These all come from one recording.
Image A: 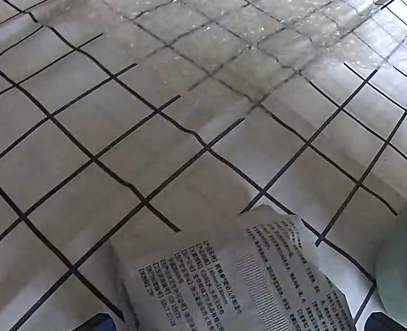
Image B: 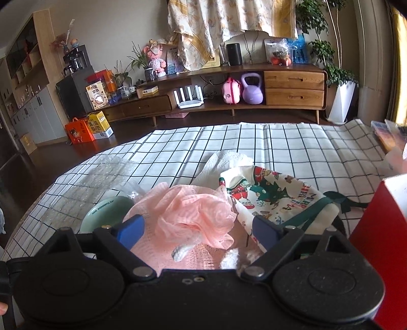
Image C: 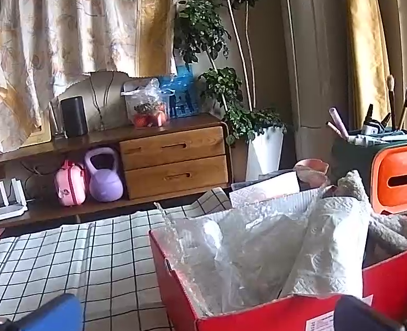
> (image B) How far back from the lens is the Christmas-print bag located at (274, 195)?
267 mm
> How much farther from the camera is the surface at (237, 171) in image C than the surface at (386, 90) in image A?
1677 mm
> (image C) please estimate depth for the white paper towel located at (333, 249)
320 mm
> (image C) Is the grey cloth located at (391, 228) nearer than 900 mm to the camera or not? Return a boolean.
true
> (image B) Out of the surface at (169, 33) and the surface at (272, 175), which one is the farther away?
the surface at (169, 33)
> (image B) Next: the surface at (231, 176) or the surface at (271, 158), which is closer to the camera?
the surface at (231, 176)
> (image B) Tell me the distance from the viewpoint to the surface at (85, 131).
1946 mm
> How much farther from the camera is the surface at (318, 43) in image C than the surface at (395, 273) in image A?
1586 mm
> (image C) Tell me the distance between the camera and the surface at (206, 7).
1790 mm
